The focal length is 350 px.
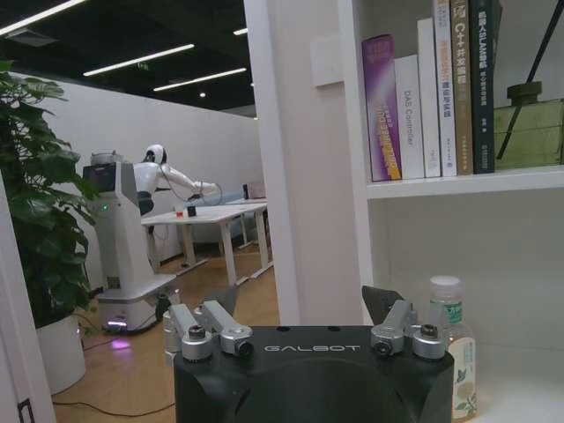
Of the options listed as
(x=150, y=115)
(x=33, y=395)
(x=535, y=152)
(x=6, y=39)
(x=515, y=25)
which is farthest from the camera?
(x=6, y=39)

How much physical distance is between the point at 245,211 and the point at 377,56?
302.8cm

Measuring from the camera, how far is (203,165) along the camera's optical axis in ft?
16.847

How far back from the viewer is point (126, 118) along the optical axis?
158.95 inches

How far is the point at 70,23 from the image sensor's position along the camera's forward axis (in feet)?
16.819

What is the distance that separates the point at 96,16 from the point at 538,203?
6127 mm

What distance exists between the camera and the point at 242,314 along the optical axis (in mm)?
2724

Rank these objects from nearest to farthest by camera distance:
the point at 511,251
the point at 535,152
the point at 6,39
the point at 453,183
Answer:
the point at 453,183
the point at 535,152
the point at 511,251
the point at 6,39

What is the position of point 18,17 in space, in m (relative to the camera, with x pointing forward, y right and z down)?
(4.384, -3.383, -2.542)

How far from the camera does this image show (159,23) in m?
5.259

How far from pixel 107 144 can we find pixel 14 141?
7.349 ft

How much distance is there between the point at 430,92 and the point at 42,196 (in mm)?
1870

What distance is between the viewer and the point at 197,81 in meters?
6.172

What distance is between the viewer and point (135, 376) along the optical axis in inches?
79.55

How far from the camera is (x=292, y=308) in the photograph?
808 mm

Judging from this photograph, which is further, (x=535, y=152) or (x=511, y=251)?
(x=511, y=251)

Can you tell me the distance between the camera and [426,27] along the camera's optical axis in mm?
451

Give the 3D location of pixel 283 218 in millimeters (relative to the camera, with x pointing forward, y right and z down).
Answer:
(780, -1, 5)

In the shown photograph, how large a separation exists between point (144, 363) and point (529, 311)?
2.148 metres

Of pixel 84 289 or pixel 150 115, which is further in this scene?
pixel 150 115

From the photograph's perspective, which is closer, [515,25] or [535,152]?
[535,152]

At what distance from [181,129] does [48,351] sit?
3565 mm

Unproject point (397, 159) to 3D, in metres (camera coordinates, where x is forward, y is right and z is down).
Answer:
(0.501, 0.164, -0.082)
